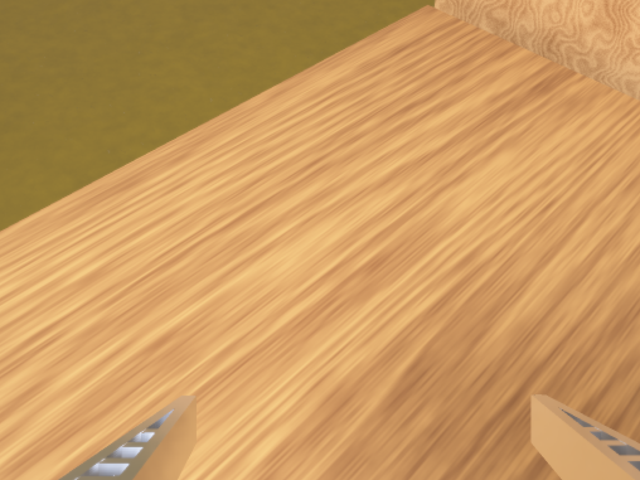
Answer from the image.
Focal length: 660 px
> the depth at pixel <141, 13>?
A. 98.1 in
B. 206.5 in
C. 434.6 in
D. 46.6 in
A
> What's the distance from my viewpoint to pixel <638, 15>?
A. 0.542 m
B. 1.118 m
A
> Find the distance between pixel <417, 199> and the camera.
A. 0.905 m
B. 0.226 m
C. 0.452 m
C
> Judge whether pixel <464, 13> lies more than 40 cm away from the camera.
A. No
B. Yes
B
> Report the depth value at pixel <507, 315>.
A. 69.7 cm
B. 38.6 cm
B
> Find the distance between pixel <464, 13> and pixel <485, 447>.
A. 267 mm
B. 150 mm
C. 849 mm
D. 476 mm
D
